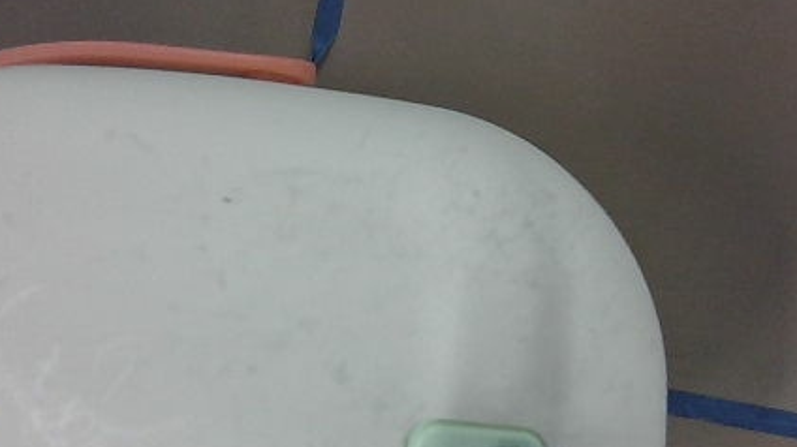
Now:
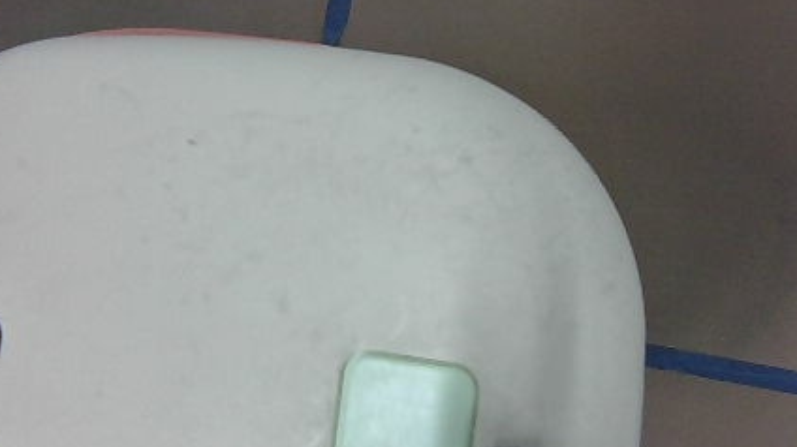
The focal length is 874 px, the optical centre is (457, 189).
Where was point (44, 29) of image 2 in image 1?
[4, 37]
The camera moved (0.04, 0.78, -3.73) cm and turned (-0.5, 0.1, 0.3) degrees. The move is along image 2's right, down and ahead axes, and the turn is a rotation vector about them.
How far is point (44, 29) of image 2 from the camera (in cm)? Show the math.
Match in image 1: (4, 37)
Lens distortion: small
Corrected for the turn = (4, 37) rotated by (0.5, -0.1, -0.3) degrees = (1, 31)
Shift in x = 1 − 44 = -43 px
Pixels from centre = 1 − 457 = -456 px
Depth = (focal length × move right − pixels from centre × move ahead) ÷ shift = (874 × 0.04 − (-456) × (-3.73)) ÷ (-43) = (34.96 − 1700.88) ÷ (-43) = -1665.92 ÷ (-43) = 38.7 cm
